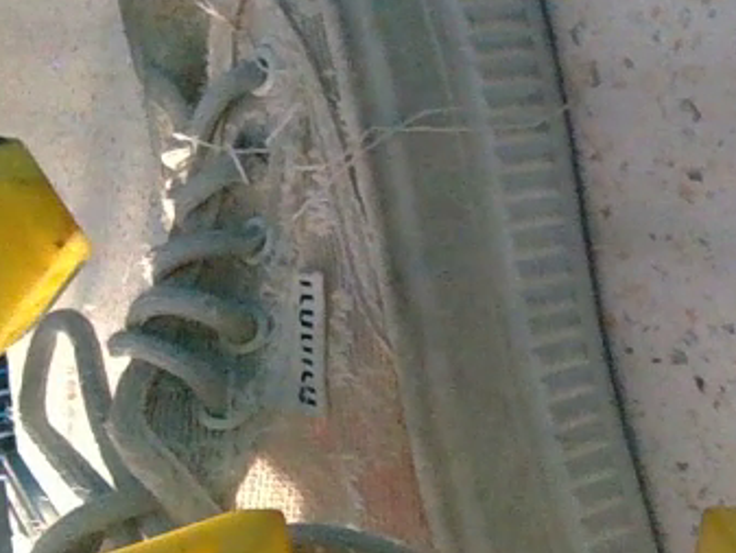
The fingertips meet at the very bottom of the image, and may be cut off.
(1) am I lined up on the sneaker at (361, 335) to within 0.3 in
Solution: no
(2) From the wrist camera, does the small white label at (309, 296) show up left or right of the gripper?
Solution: left
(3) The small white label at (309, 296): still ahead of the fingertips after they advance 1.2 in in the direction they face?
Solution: yes
